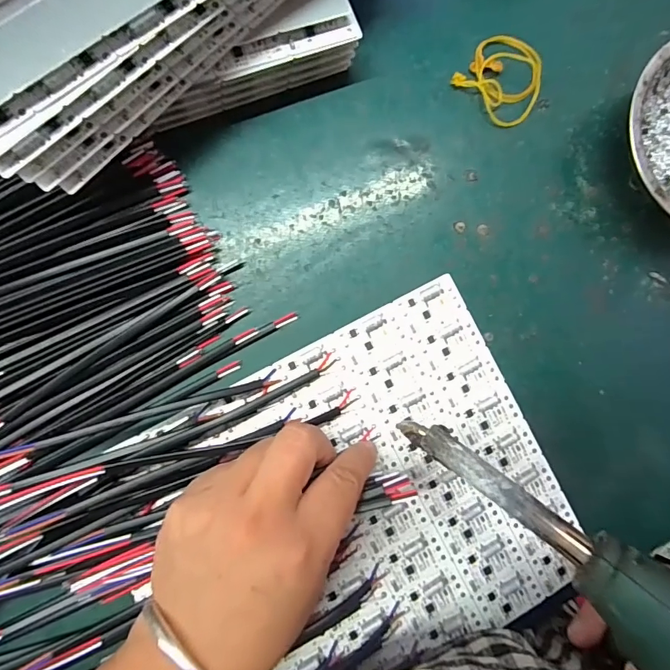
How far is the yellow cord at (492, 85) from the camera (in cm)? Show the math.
Edge pixels: (538, 53), (487, 115)
True size ≈ 5.2 cm
Size in the image = √((538 - 487)² + (115 - 53)²) = 80 px
Focal length ≈ 440 px
Depth = focal length · true size / size in the image = 440 · 5.2 / 80 = 28.6 cm
